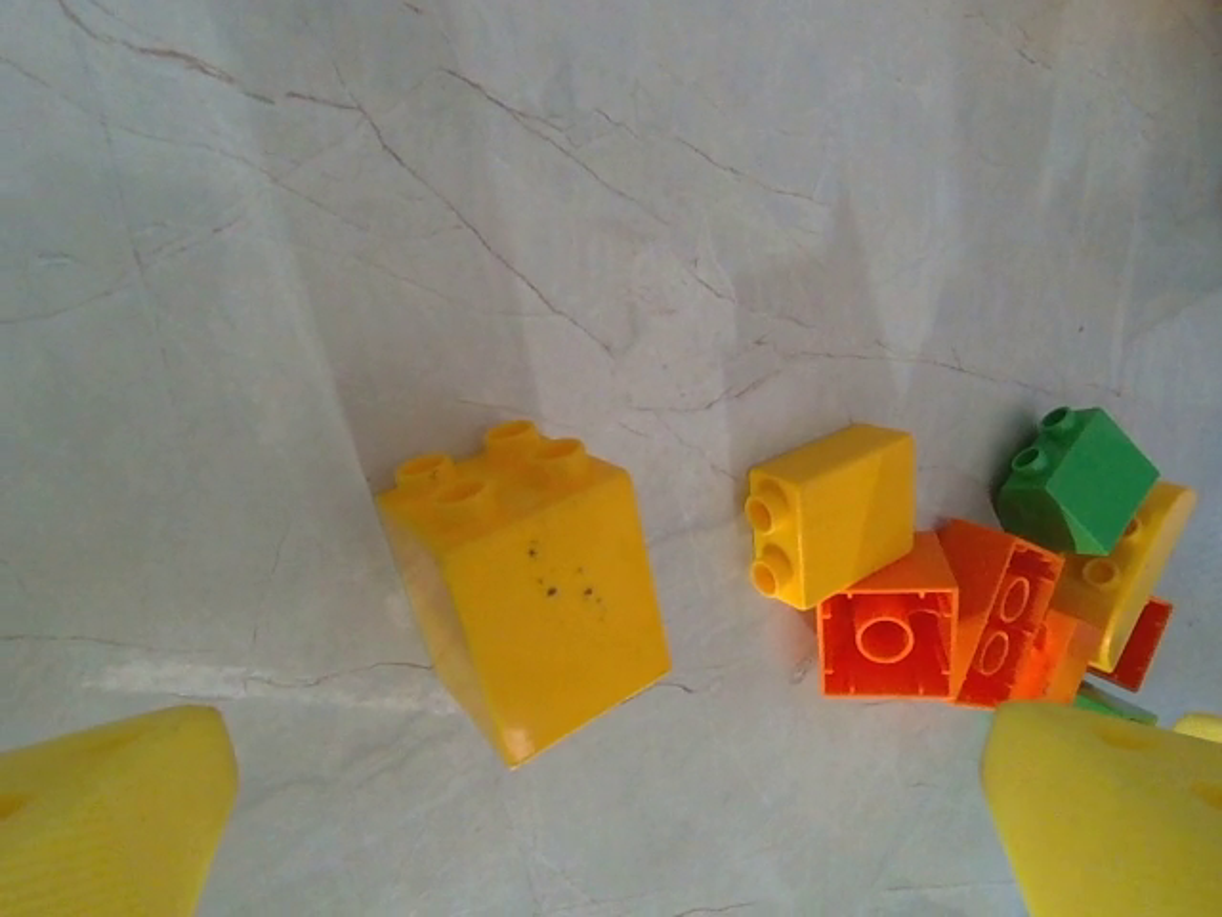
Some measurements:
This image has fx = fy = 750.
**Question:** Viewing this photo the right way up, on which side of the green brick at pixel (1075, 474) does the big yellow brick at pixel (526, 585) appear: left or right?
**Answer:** left

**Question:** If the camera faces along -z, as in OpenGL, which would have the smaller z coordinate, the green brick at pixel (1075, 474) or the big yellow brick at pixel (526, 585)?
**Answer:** the green brick

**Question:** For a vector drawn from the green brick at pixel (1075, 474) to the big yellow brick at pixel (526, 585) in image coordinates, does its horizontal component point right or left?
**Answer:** left

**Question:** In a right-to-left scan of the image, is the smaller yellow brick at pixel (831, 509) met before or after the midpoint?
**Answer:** before

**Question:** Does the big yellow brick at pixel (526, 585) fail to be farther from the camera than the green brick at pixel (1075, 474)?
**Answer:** yes

